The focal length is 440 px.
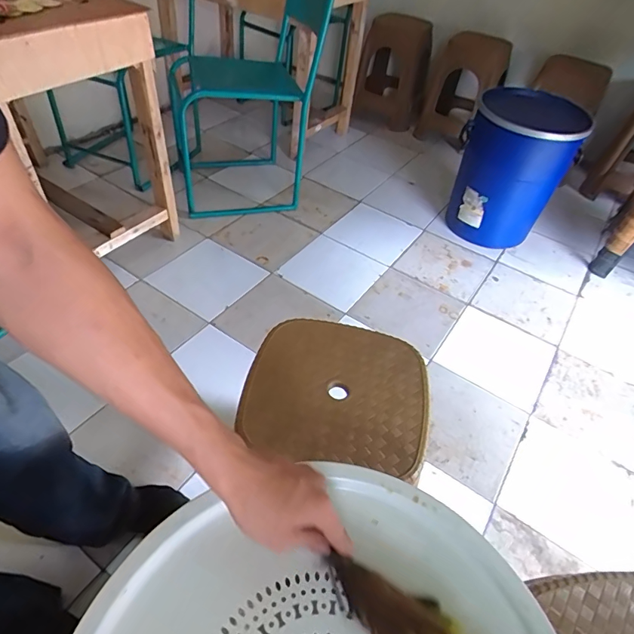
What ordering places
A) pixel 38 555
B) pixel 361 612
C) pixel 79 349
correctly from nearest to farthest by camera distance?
1. pixel 79 349
2. pixel 361 612
3. pixel 38 555

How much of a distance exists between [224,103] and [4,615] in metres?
2.322

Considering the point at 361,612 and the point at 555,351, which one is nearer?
the point at 361,612

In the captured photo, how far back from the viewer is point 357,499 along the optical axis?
0.486 meters

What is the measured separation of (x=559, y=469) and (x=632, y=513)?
16.9 centimetres

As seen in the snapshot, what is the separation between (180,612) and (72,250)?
1.112ft

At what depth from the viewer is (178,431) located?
13.87 inches

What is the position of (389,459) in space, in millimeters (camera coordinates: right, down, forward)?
(96, 187, 575)

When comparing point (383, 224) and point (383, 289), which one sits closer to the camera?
point (383, 289)

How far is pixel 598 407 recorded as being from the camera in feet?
3.941

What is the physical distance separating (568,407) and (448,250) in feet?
2.220

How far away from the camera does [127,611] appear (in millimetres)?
397

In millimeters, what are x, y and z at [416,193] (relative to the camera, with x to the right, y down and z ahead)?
(420, -523, 1853)

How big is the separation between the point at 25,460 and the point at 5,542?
0.374m

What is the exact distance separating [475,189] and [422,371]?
1.072 metres

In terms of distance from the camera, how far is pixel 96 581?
0.838 m

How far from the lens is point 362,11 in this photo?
66.17 inches

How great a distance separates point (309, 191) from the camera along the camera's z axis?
179.1cm

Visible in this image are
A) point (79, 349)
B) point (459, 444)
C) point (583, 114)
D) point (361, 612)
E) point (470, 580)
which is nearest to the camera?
point (79, 349)

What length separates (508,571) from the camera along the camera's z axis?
44.0 cm

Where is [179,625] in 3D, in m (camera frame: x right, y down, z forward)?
(-0.126, 0.282, 0.400)

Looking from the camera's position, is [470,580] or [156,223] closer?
[470,580]

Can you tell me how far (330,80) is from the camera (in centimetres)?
228.3
